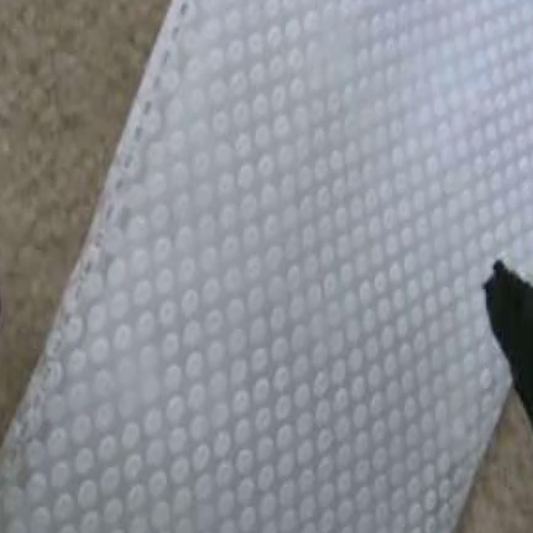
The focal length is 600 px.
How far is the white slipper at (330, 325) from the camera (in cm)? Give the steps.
True span ≈ 10.4 cm
Opposite edges: (91, 232), (506, 394)
Span in the image = sqrt((506 - 91)^2 + (394 - 232)^2) = 445 px
Distance = focal length * true span / span in the image = 600 * 10.4 / 445 = 14.0 cm
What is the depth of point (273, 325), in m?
0.134
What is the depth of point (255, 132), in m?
0.134
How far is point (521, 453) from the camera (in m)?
0.150
